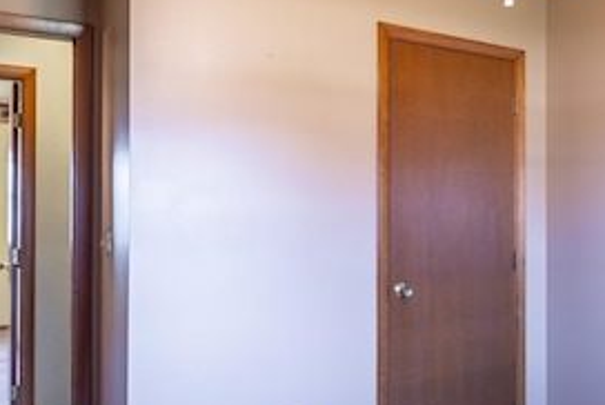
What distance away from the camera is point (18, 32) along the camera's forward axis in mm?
3106

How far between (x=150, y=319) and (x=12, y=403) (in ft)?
7.21

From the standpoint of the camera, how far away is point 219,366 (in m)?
2.63

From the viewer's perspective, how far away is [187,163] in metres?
2.58

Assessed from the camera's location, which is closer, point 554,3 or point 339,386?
point 339,386

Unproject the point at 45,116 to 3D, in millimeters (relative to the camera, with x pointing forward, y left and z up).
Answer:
(4299, 1516, 521)

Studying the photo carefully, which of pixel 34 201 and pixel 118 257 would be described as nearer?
pixel 118 257

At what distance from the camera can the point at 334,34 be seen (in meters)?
2.86

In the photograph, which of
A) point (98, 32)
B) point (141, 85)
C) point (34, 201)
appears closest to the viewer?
point (141, 85)

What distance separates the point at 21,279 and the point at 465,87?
278 cm

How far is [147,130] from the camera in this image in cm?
253

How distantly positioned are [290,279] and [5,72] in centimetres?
239

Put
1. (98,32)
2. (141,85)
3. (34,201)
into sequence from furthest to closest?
(34,201) → (98,32) → (141,85)

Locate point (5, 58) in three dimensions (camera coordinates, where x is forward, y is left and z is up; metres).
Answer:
(4.16, 1.69, 0.84)

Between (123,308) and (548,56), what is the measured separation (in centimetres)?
243

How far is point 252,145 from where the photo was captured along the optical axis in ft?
8.85

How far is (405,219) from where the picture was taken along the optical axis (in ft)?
9.95

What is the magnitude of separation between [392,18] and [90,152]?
1520mm

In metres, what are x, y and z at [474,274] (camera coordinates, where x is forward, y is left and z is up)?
(3.21, -0.87, -0.36)

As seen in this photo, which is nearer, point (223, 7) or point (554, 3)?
point (223, 7)

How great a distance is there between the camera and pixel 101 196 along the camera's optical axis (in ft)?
10.4

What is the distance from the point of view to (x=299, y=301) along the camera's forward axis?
9.11ft

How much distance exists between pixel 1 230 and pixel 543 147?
6035 mm
